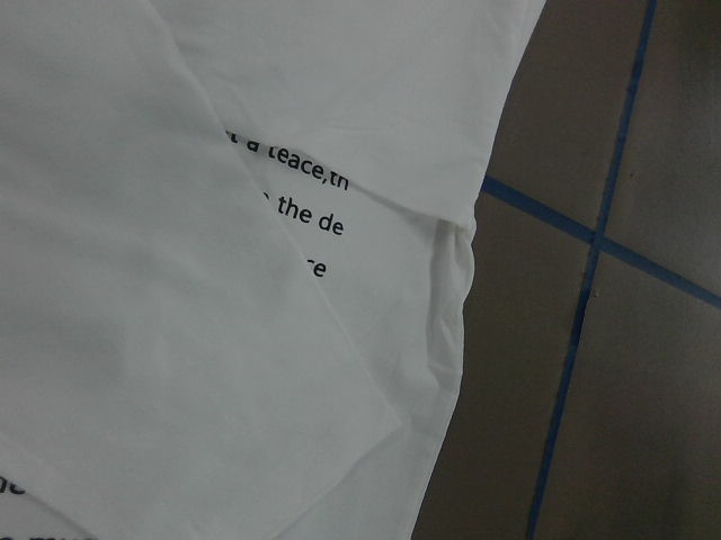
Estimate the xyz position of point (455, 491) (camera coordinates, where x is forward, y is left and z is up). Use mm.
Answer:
(314, -57, -131)

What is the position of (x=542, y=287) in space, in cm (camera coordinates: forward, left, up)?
(34.3, -11.9, -0.9)

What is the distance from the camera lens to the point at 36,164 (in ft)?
0.619

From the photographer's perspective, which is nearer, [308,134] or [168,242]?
[168,242]

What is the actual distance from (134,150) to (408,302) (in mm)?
152

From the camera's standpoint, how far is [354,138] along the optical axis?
0.842ft

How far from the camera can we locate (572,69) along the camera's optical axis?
1.136 feet

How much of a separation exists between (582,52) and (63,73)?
312 millimetres

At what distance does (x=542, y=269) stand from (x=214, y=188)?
21.9 centimetres

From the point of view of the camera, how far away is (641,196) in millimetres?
396

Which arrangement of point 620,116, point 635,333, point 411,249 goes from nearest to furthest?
point 411,249, point 620,116, point 635,333

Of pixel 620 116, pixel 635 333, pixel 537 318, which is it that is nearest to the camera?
pixel 537 318

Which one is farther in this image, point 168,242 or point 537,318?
point 537,318

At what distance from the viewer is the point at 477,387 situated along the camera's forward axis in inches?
12.52

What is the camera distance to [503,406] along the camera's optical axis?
0.331 metres

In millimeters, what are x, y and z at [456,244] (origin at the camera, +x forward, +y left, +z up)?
(290, -53, 16)

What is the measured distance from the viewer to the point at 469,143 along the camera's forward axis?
29.1 centimetres

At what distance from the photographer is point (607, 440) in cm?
39.4

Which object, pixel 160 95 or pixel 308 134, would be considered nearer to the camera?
pixel 160 95

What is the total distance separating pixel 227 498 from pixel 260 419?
3.8 centimetres

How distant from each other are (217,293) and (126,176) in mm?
59

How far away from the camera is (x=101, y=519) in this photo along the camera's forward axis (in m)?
0.208

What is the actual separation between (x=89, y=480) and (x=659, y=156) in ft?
1.409
